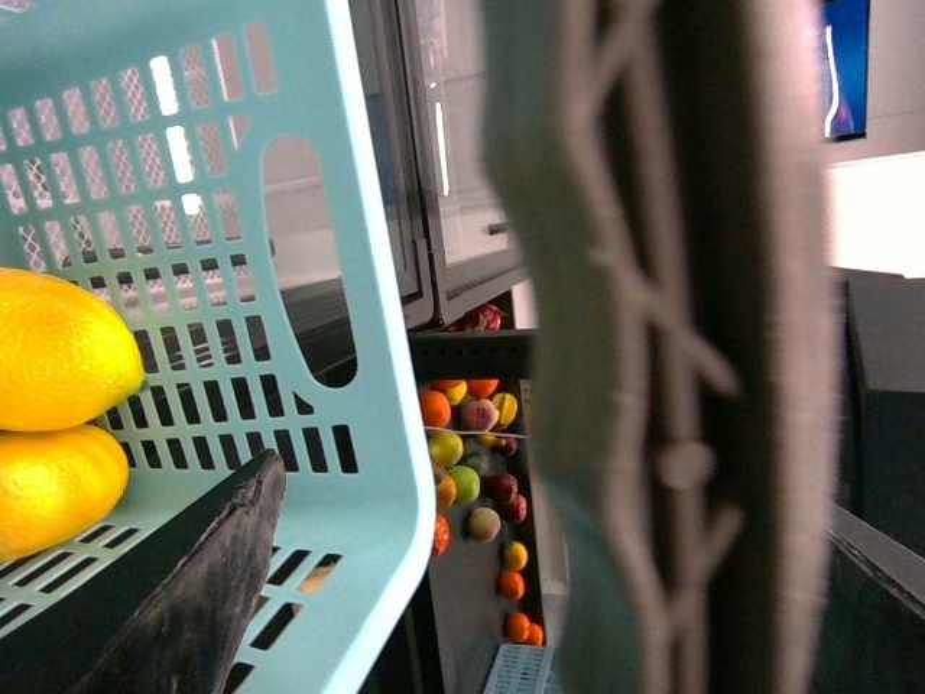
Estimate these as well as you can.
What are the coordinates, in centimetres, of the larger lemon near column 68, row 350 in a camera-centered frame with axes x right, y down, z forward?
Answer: (-15.9, -0.1, 23.1)
